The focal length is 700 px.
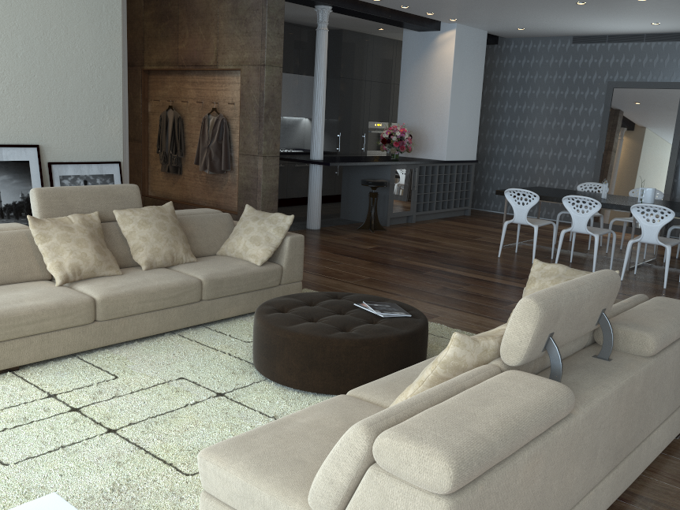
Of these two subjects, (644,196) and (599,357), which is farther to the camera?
(644,196)

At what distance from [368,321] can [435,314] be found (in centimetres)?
161

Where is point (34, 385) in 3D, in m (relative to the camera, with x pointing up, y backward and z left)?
(-0.69, -3.74, 1.63)

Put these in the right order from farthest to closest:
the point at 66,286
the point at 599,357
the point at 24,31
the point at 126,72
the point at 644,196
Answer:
1. the point at 644,196
2. the point at 126,72
3. the point at 24,31
4. the point at 66,286
5. the point at 599,357

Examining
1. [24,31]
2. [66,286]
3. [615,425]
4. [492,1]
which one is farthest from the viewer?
[492,1]

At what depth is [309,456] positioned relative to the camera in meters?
2.33

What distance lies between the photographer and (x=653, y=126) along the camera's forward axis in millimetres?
10464

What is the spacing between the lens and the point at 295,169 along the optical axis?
11639mm

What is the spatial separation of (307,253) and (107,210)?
3147mm

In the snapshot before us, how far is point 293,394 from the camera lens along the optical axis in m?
3.80

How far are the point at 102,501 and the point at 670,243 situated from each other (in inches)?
245

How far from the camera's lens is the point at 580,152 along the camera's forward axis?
1131cm

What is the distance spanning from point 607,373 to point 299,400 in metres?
1.65

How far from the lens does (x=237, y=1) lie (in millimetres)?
7970

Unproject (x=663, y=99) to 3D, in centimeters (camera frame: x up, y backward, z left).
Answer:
(232, -1037, -482)

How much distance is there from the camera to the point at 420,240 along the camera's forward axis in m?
9.10

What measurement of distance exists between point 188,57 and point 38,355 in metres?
5.54

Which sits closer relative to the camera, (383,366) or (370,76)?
(383,366)

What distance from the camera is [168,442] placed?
3.18 m

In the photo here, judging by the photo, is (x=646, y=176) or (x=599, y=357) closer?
(x=599, y=357)

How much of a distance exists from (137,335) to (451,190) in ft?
25.3

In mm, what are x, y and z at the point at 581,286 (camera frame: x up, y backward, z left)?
(-119, -2619, -910)

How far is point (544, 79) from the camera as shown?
456 inches
